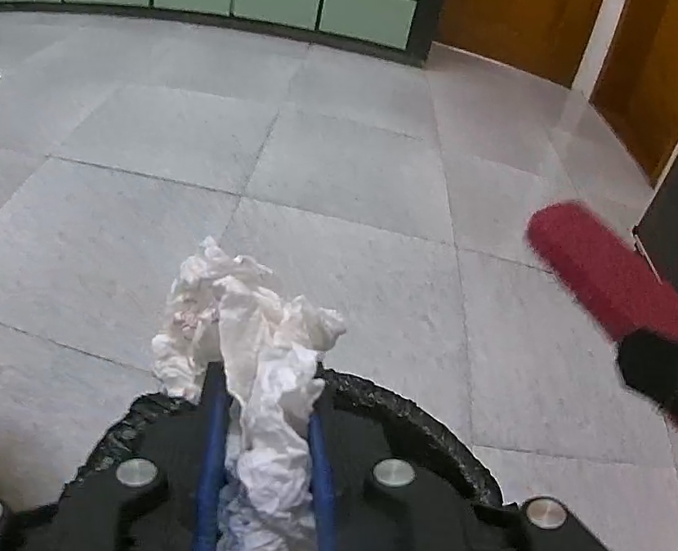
What depth does the camera see pixel (x=514, y=133) at, in feet?
5.6 ft
closer one? pixel (x=290, y=98) / pixel (x=18, y=443)
Pixel (x=18, y=443)
farther from camera: pixel (x=500, y=470) or pixel (x=301, y=279)?
Pixel (x=301, y=279)
What's nearer the camera in this picture, pixel (x=99, y=87) or pixel (x=534, y=13)?
Pixel (x=99, y=87)
Estimate, in the real 3D scene, the distance from pixel (x=301, y=279) to pixel (x=290, y=98). Use feet.
2.6 ft
